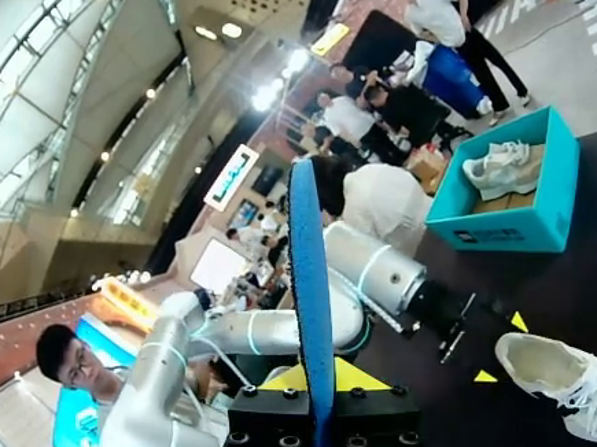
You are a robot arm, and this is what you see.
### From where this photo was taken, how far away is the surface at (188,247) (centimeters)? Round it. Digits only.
678

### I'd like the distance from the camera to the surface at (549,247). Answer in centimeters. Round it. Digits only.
40

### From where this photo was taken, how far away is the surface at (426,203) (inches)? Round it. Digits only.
49

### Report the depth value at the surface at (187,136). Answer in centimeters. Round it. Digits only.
644

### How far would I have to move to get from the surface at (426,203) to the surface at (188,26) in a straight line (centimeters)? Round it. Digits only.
688

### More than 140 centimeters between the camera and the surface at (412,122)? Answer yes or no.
yes

